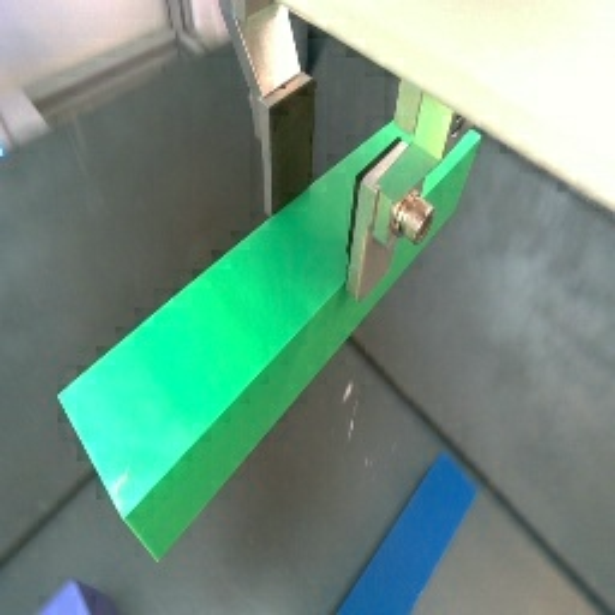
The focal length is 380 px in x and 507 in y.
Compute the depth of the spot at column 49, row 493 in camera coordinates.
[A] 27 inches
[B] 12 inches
[B]
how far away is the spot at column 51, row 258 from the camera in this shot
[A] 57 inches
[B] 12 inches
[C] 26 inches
[B]
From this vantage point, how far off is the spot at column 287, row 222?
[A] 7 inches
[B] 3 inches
[A]
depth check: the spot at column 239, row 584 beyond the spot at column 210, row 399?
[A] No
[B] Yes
[B]
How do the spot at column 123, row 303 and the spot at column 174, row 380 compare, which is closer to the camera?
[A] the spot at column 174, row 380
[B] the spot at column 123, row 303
[A]
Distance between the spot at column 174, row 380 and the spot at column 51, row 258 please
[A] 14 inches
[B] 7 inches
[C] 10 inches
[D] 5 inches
[C]
